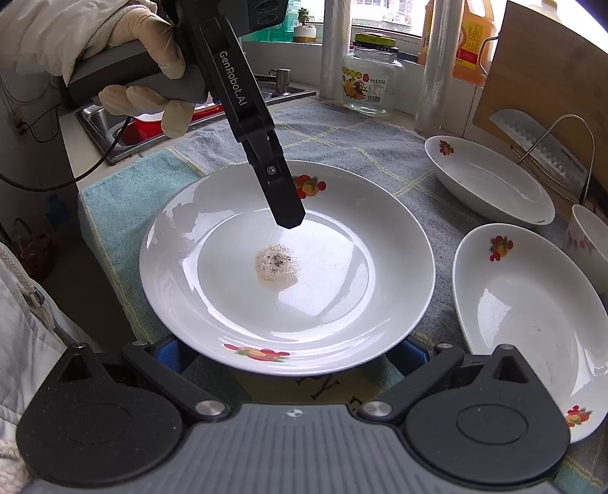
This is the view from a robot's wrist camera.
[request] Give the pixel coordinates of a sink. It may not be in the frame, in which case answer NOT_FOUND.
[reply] (101, 120)
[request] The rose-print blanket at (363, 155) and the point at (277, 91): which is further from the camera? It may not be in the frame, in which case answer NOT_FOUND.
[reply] NOT_FOUND
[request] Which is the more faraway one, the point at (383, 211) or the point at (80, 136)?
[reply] point at (80, 136)
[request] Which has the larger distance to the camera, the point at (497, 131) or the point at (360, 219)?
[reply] point at (497, 131)
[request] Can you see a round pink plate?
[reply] Nope.
